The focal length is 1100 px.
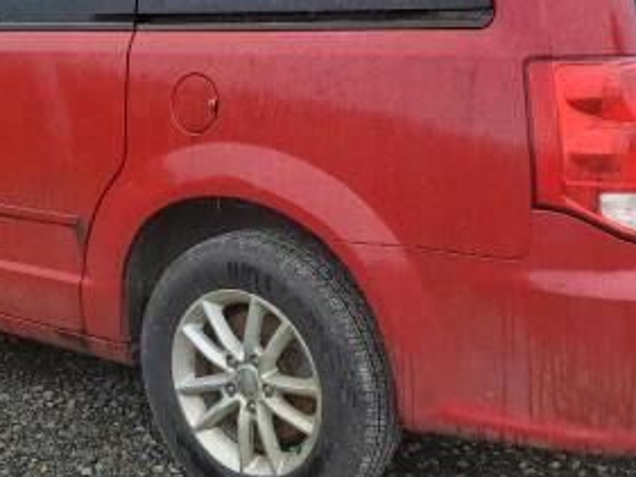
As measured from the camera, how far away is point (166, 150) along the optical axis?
2.81 metres

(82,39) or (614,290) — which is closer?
(614,290)

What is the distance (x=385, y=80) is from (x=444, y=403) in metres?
0.74

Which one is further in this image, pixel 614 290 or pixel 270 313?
pixel 270 313

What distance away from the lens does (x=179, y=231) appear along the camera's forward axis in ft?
9.71

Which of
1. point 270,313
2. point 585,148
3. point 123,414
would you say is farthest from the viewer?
point 123,414

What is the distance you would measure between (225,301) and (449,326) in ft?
2.08

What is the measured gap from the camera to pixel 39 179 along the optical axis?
3095mm

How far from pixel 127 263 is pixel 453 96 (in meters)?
1.08

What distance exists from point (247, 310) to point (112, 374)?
1149mm

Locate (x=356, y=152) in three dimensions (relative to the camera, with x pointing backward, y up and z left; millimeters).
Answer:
(-2512, 195, -86)

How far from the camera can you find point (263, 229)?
2.75 metres

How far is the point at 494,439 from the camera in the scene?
8.27 feet

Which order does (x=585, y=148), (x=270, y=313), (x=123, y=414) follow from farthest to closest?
(x=123, y=414) > (x=270, y=313) > (x=585, y=148)

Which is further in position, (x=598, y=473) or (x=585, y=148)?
(x=598, y=473)

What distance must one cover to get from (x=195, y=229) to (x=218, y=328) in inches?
11.1

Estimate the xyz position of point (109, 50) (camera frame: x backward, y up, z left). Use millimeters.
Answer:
(-2899, 500, 554)

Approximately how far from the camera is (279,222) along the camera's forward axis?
273cm

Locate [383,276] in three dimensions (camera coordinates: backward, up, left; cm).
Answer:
(-252, -9, -15)

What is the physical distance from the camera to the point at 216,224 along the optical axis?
2885 millimetres

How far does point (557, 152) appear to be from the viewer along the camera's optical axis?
229cm

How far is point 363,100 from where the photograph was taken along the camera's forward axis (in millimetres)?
2488

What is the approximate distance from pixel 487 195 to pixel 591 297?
11.7 inches
